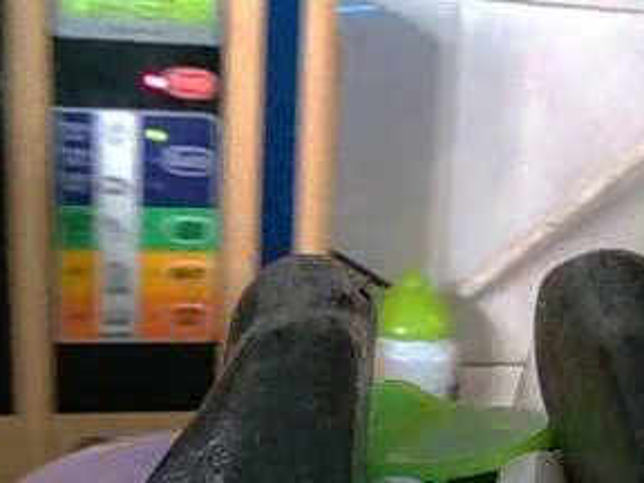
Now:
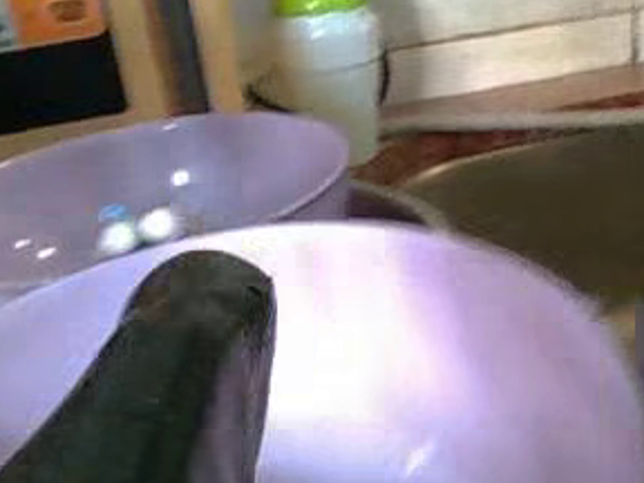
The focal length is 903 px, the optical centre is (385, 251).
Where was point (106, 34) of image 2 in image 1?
[212, 342]
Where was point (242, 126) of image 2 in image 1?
hidden
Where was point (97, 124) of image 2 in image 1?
[185, 418]
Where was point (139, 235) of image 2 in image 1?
out of view
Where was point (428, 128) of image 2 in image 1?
hidden
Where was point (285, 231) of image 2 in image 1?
out of view
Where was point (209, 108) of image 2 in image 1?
hidden
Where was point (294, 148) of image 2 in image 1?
out of view
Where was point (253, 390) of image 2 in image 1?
on the gripper
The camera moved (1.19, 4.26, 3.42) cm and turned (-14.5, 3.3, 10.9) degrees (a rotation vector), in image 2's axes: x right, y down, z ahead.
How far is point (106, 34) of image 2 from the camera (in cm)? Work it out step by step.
In image 1: (212, 342)
Lens distortion: small
Without the rotation = (212, 342) rotated by (14.5, -3.3, -10.9) degrees = (156, 150)
Disparity in y = 150 - 34 = 116 px
Pixels from centre = 150 - 251 = -101 px
Depth = (focal length · move down - pixels from centre · move ahead) / disparity = (903 · 4.26 - (-101) · 3.42) / 116 = (3846.78 - (-345.42)) / 116 = 4192.2 / 116 = 36.1 cm
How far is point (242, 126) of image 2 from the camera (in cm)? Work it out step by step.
In image 1: hidden, so can't triangulate
Estimated depth ≈ 34.8 cm
